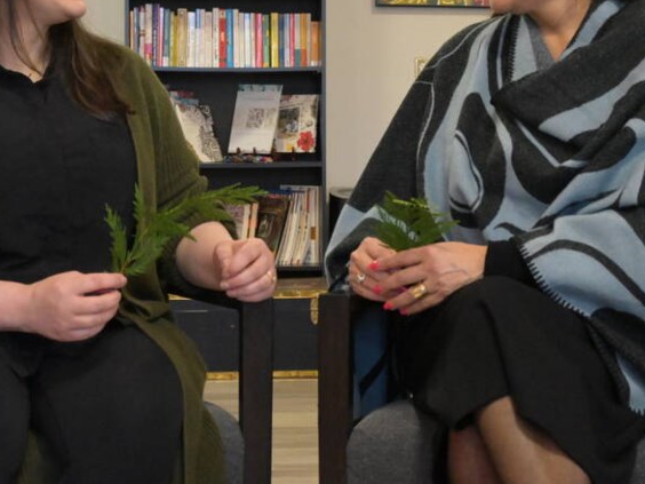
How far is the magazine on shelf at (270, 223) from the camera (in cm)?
490.6
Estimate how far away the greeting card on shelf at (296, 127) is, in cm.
495.7
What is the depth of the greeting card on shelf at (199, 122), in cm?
493.0
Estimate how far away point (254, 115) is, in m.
4.941
